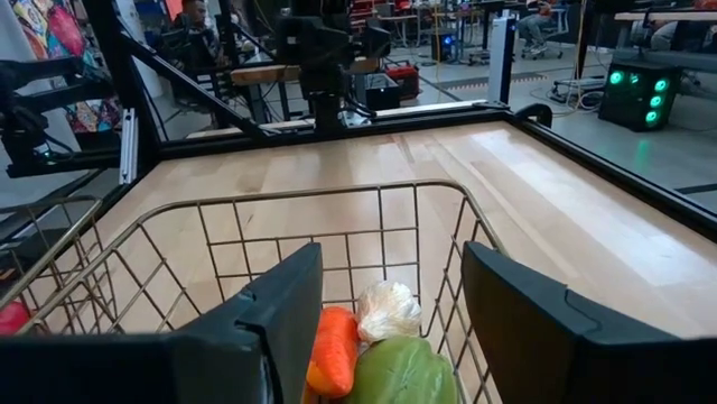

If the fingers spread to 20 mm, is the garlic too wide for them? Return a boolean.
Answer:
True
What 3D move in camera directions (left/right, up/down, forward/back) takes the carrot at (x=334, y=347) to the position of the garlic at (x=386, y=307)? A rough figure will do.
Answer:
27 mm right, 13 mm up, 21 mm forward
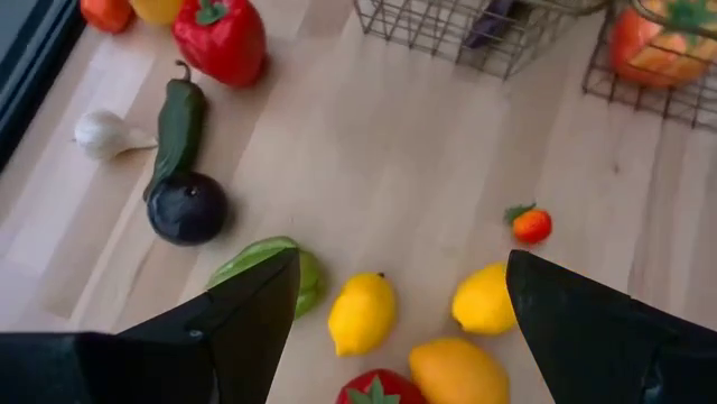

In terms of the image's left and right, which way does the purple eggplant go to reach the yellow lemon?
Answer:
Left
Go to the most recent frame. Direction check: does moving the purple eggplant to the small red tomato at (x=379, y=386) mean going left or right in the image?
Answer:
Left
